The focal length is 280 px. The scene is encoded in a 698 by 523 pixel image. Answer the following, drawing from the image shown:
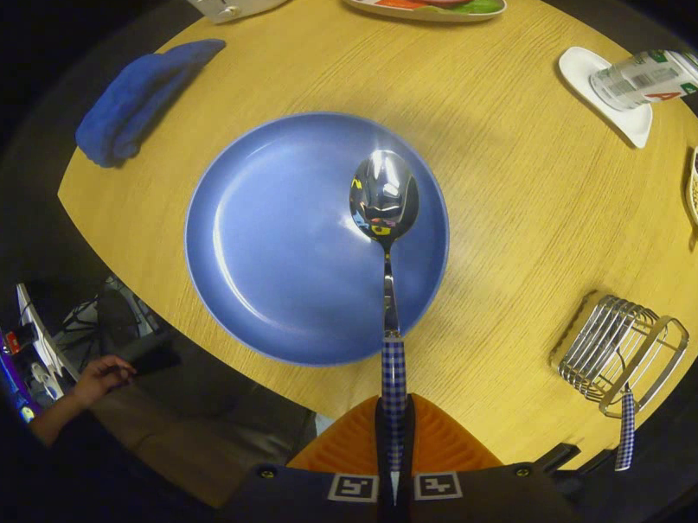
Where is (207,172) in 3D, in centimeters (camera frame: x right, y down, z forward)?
(-11.3, -8.1, 19.3)

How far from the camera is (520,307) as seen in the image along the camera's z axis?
213mm

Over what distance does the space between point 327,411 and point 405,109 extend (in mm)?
329

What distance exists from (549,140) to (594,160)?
0.058 meters

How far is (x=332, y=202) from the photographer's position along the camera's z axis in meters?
0.215

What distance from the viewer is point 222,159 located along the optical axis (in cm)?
19.4

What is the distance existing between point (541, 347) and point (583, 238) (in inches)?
5.08

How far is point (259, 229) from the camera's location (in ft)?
0.733

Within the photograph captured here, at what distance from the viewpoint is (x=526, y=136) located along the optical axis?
0.632 feet

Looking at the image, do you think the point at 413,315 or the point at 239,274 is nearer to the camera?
the point at 413,315

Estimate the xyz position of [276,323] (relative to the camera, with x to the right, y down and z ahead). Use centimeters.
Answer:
(-6.3, 5.8, 22.9)

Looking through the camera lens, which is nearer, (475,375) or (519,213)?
(519,213)

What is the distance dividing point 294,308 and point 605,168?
0.338 meters

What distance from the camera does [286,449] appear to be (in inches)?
11.61

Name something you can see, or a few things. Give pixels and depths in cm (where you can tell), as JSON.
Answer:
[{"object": "spoon", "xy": [385, 200], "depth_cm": 16.1}, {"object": "blue plate", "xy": [270, 242], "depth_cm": 22.4}, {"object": "checkered handle", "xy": [625, 429]}, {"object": "wire cutlery holder", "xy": [620, 351]}, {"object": "wooden table", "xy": [530, 192], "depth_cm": 19.9}, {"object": "white coaster", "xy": [581, 73]}]

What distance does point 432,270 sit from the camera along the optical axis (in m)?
0.193

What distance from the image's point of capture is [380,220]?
0.166 m
